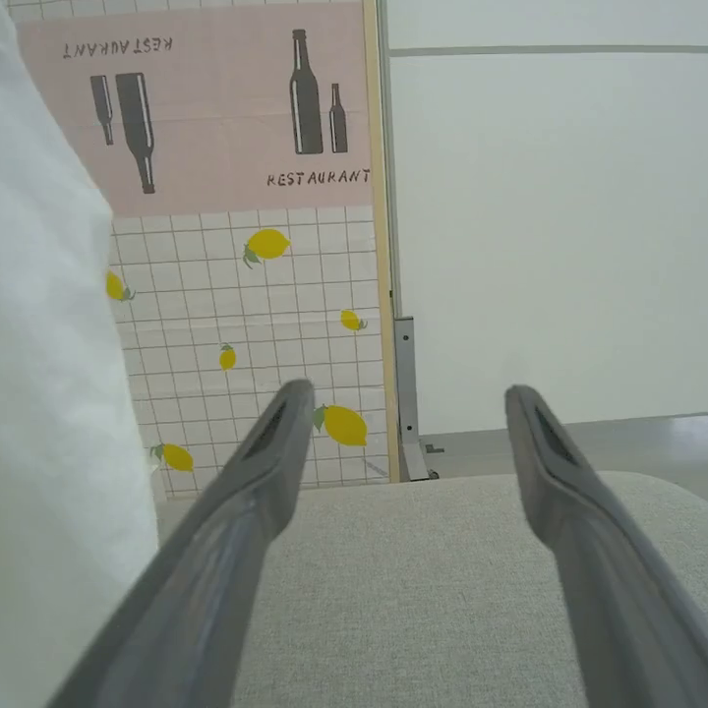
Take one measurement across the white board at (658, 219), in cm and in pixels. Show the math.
True size ≈ 78.3 cm
Edge pixels: (654, 53), (664, 414)
Apparent size = √((664 − 654)² + (414 − 53)²) = 361 px
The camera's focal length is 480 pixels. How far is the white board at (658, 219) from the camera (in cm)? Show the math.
Depth = focal length × true size / apparent size = 480 × 78.3 / 361 = 104.1 cm
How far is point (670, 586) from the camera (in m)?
0.061
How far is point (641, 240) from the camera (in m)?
1.030
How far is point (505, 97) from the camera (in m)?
0.944
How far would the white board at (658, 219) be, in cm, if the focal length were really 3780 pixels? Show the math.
Depth = focal length × true size / apparent size = 3780 × 78.3 / 361 = 819.9 cm
